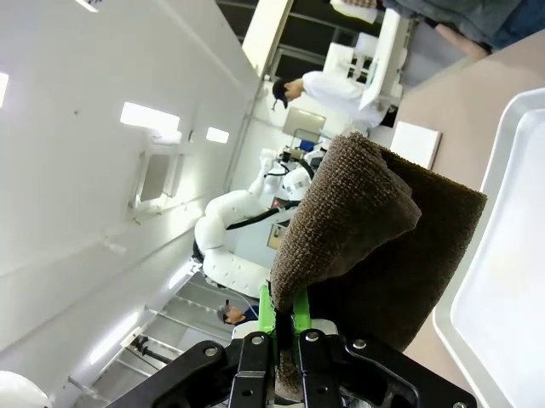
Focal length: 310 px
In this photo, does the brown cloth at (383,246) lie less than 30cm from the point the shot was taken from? yep
